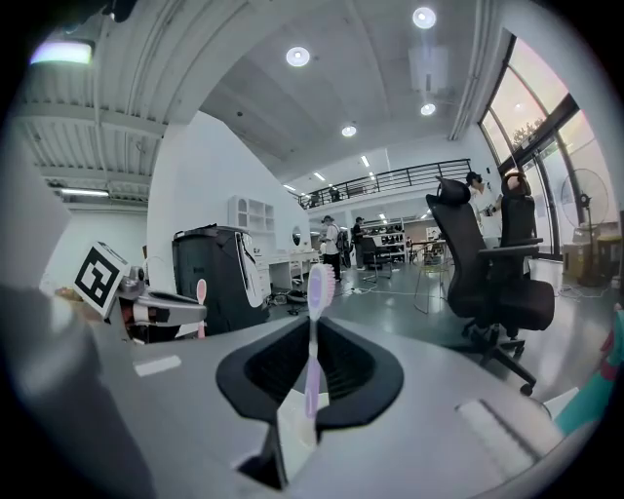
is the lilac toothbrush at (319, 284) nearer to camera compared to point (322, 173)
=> Yes.
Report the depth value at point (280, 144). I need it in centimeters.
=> ~559.9 centimeters.
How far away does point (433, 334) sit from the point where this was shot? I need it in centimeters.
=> ~88.5 centimeters.
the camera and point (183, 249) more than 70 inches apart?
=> No.
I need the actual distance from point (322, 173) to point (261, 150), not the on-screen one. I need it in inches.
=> ~123.1 inches.
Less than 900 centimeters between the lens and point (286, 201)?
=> Yes.
